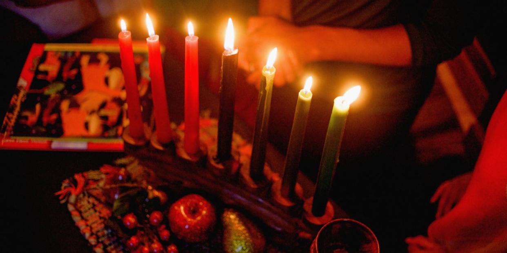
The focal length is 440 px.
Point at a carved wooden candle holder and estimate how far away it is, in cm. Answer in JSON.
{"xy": [241, 188], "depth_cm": 60.5}
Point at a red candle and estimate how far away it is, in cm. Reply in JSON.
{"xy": [192, 92], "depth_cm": 52.9}
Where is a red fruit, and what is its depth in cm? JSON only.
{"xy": [192, 218], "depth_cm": 59.3}
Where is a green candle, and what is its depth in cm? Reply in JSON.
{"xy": [262, 118], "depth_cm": 52.5}
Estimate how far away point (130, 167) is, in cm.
70.6
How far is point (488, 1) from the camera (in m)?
0.690
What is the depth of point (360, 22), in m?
0.793
